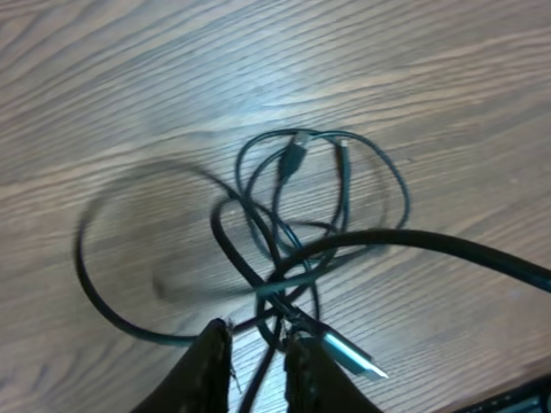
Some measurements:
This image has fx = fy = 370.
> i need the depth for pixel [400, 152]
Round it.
I'd say 36 centimeters.
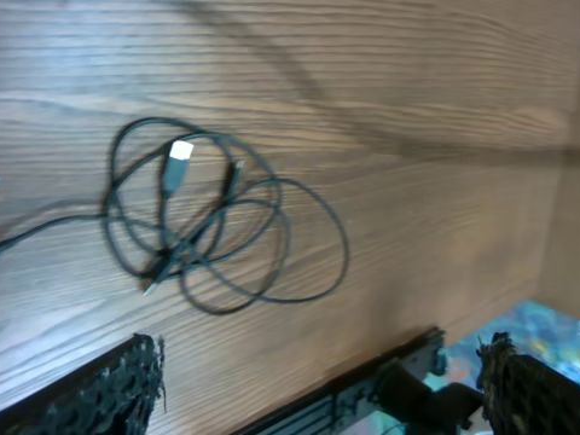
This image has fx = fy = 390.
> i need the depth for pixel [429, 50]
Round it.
I'd say 48 centimeters.
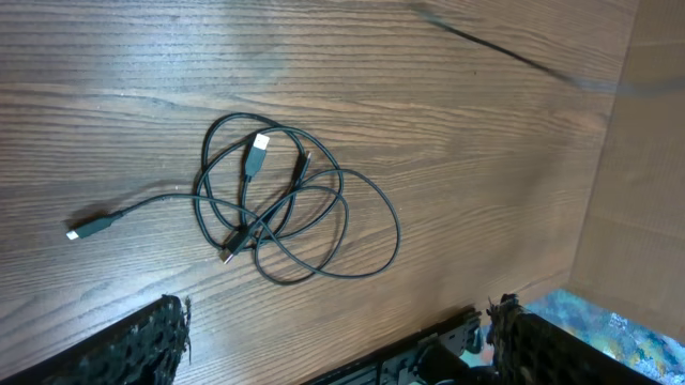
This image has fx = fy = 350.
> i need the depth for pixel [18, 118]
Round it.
I'd say 25 centimeters.
